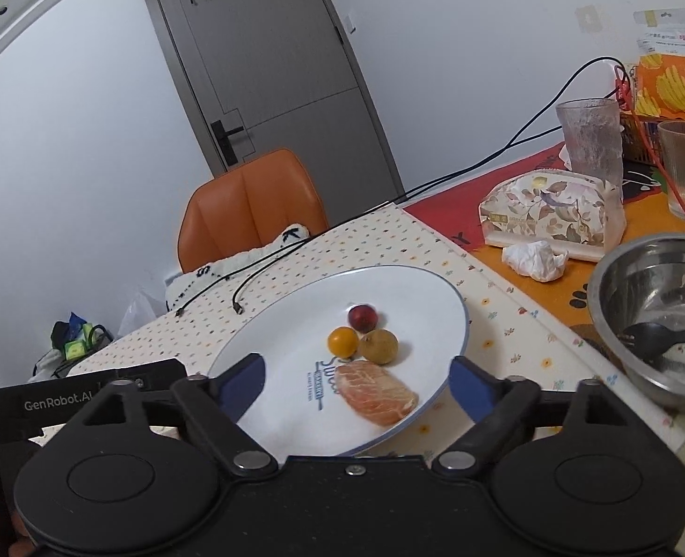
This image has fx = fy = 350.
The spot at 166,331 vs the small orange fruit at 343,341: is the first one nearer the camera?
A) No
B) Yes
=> A) No
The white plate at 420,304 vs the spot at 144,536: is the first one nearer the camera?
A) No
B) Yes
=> A) No
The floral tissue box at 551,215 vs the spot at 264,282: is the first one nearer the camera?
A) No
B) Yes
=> B) Yes
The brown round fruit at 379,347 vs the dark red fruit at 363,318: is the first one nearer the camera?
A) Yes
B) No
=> A) Yes
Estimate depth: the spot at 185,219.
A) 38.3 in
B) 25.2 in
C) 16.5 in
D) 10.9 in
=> A) 38.3 in
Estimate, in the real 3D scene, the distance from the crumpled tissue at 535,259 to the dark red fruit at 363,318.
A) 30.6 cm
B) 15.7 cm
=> B) 15.7 cm
